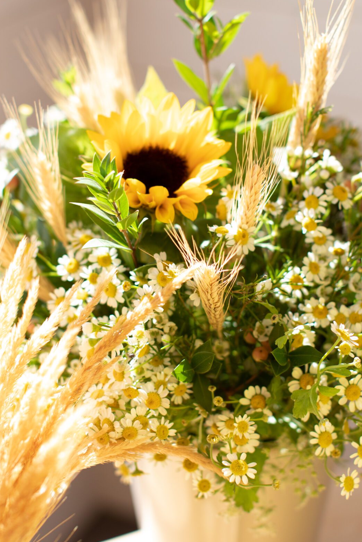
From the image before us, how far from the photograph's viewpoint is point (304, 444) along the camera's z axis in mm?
523

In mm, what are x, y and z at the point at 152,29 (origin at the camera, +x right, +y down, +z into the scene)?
(-50, -429, 1341)

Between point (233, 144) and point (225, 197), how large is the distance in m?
0.08

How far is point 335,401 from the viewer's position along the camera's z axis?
0.51 m

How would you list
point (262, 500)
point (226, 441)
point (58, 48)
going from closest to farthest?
1. point (226, 441)
2. point (262, 500)
3. point (58, 48)

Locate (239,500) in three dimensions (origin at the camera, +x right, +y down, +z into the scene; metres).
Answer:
(0.04, 0.16, 0.52)

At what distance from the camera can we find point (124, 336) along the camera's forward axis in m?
0.41

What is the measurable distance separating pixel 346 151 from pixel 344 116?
22.1 inches

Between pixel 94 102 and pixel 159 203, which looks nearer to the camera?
pixel 159 203

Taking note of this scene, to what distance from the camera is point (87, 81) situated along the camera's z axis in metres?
0.59

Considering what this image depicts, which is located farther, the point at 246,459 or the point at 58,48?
the point at 58,48

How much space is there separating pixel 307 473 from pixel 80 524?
1.16m

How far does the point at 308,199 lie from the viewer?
0.51 metres

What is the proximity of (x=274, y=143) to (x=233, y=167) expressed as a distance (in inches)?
1.5

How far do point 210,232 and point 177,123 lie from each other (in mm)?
77

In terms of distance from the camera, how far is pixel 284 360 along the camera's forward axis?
1.51 feet

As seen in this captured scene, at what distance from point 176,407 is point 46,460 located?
17 cm

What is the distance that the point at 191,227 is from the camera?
0.52 m

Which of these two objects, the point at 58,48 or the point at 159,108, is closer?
the point at 159,108

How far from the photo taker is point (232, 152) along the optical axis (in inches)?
22.3

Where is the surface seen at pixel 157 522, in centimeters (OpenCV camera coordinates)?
(-2, 20, 61)

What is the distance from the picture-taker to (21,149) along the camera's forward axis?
521 millimetres

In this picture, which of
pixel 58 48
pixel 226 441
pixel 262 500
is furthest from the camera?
pixel 58 48
